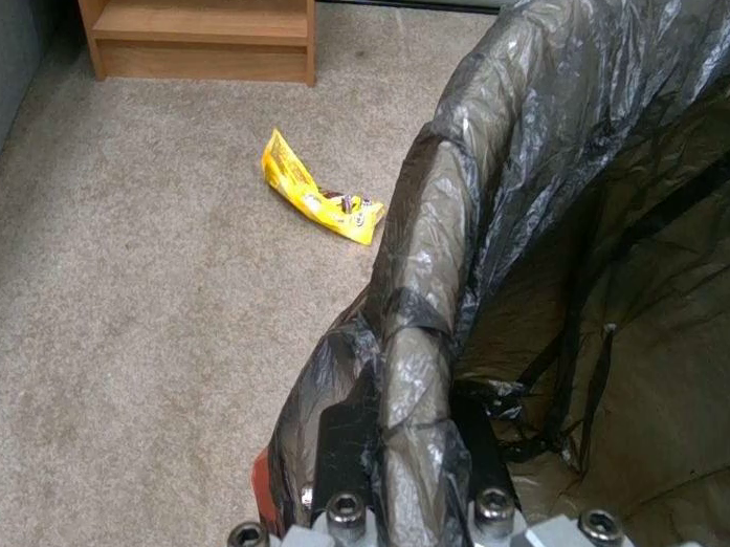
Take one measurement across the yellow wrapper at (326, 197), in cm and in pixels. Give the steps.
Physical size: about 17.3 cm
Edge pixels: (263, 153), (373, 230)
Apparent size = sqrt((373 - 263)^2 + (230 - 153)^2) = 134 px
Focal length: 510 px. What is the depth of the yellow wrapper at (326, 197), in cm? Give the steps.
Distance from the camera = focal length * physical size / apparent size = 510 * 17.3 / 134 = 65.8 cm
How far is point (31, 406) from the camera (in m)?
0.507
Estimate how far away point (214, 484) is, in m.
0.476
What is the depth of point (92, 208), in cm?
66.9
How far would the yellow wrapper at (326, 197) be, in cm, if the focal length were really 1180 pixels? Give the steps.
Distance from the camera = focal length * physical size / apparent size = 1180 * 17.3 / 134 = 152.3 cm
